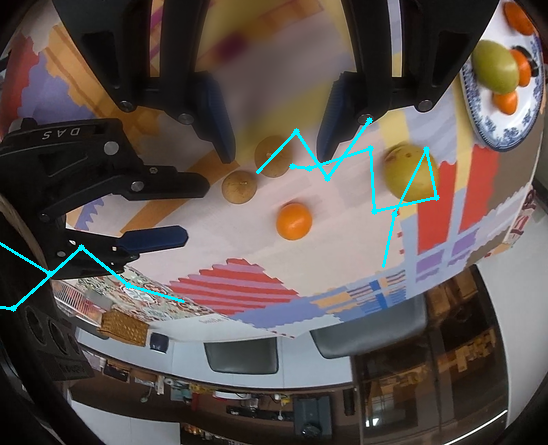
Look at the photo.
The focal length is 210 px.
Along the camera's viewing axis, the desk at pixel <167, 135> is 141 mm out.
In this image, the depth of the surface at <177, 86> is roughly 57 mm.
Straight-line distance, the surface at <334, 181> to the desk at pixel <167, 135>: 144 mm.
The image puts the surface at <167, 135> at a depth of 141 mm.
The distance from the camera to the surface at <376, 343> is 486 mm.
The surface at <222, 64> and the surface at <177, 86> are 73 mm apart.
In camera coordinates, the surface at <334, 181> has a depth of 179 mm.
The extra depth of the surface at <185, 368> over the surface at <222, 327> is 736 mm.
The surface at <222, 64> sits 108 mm from the camera.
